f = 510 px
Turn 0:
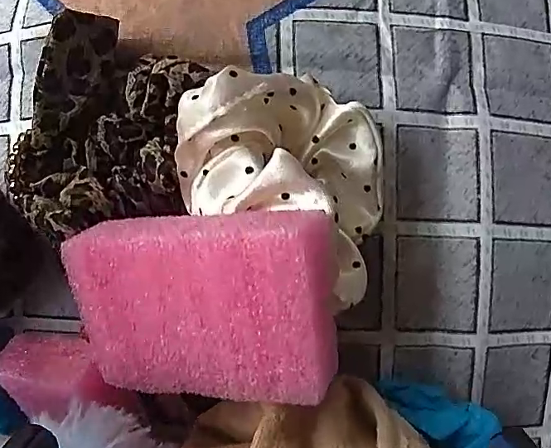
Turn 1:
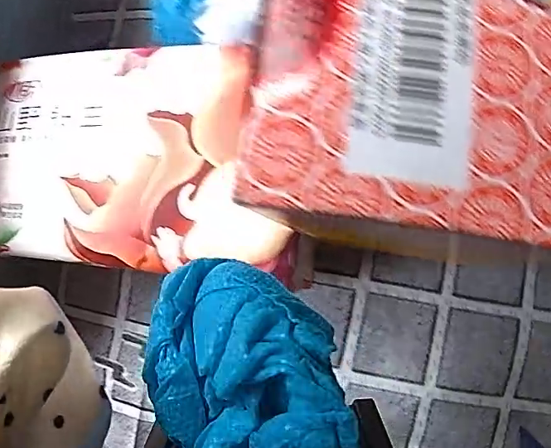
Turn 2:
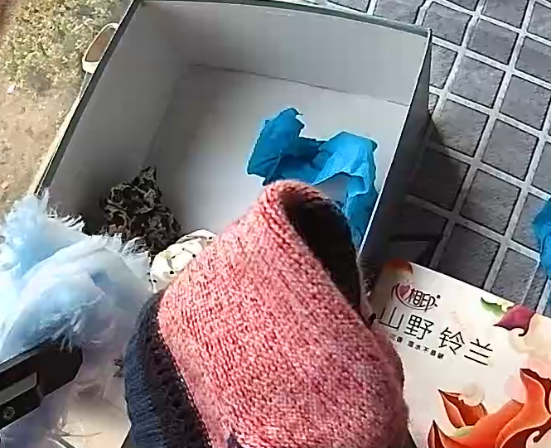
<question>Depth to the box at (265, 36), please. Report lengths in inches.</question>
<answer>That's 13.1 in.</answer>
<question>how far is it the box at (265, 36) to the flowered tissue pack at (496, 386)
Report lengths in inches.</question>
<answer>It's about 10.2 in.</answer>
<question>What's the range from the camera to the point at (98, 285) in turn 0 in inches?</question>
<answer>The camera is 5.1 in from the point at (98, 285) in turn 0.</answer>
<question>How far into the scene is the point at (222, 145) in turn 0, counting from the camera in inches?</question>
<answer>It's roughly 5.9 in from the lens.</answer>
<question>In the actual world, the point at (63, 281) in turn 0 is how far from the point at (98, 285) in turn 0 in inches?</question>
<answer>The distance is about 3.2 in.</answer>
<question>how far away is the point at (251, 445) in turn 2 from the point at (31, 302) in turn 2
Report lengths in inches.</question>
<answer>About 4.4 in, straight-line.</answer>
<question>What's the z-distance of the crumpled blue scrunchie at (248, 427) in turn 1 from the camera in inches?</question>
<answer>Roughly 3.2 in.</answer>
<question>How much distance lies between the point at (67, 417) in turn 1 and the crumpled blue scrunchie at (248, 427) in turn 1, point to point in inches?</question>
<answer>My estimate is 1.3 in.</answer>
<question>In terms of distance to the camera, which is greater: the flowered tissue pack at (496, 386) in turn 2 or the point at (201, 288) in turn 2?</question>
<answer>Farther: the flowered tissue pack at (496, 386) in turn 2</answer>
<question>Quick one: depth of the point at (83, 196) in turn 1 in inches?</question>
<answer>7.5 in from the camera.</answer>
